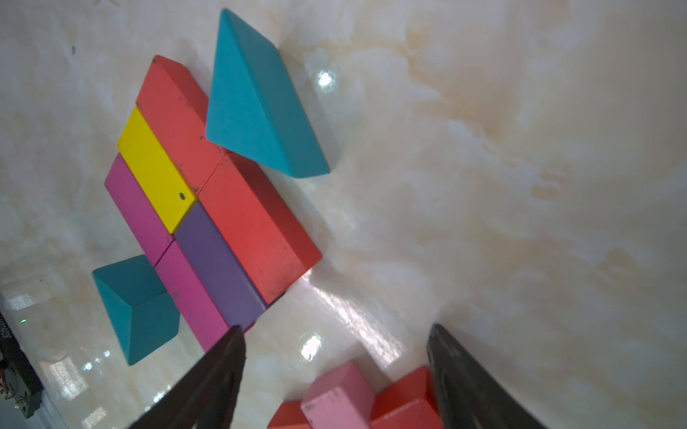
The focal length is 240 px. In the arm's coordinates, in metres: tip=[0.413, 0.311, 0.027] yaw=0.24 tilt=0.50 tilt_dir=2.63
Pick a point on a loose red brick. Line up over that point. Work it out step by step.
Loose red brick: at (405, 404)
Going straight down, the gripper lands at: (350, 319)
Error right in the picture ≈ 0.026 m
Error up in the picture ≈ -0.020 m
Picture right, in the arm's axes = (cos(yaw), sin(yaw)) = (cos(0.24), sin(0.24)) = (0.971, 0.238)
Picture up, in the arm's axes = (-sin(yaw), cos(yaw)) = (-0.238, 0.971)
Move = error right · picture right + error up · picture up = 0.026 · (0.971, 0.238) + (-0.020) · (-0.238, 0.971) = (0.030, -0.013) m
New position = tip + move = (0.413, 0.311) + (0.030, -0.013) = (0.443, 0.298) m
Distance to move = √(0.030² + (-0.013)²) = 0.033 m
Lined up already (within 0.02 m)? 0.033 ≥ 0.02, so no
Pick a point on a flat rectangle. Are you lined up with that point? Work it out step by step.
Flat rectangle: at (208, 222)
Going straight down, the gripper lands at: (350, 319)
Error right in the picture ≈ -0.067 m
Error up in the picture ≈ 0.040 m
Picture right, in the arm's axes = (cos(yaw), sin(yaw)) = (cos(0.24), sin(0.24)) = (0.971, 0.238)
Picture up, in the arm's axes = (-sin(yaw), cos(yaw)) = (-0.238, 0.971)
Move = error right · picture right + error up · picture up = -0.067 · (0.971, 0.238) + 0.040 · (-0.238, 0.971) = (-0.075, 0.023) m
New position = tip + move = (0.413, 0.311) + (-0.075, 0.023) = (0.338, 0.334) m
Distance to move = √((-0.075)² + 0.023²) = 0.078 m
Lined up (within 0.02 m)? 0.078 ≥ 0.02, so no
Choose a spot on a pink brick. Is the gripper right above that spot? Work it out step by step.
Pink brick: at (339, 394)
Going straight down, the gripper lands at: (350, 319)
Error right in the picture ≈ -0.001 m
Error up in the picture ≈ -0.024 m
Picture right, in the arm's axes = (cos(yaw), sin(yaw)) = (cos(0.24), sin(0.24)) = (0.971, 0.238)
Picture up, in the arm's axes = (-sin(yaw), cos(yaw)) = (-0.238, 0.971)
Move = error right · picture right + error up · picture up = -0.001 · (0.971, 0.238) + (-0.024) · (-0.238, 0.971) = (0.005, -0.024) m
New position = tip + move = (0.413, 0.311) + (0.005, -0.024) = (0.418, 0.287) m
Distance to move = √(0.005² + (-0.024)²) = 0.025 m
Lined up (within 0.02 m)? 0.025 ≥ 0.02, so no
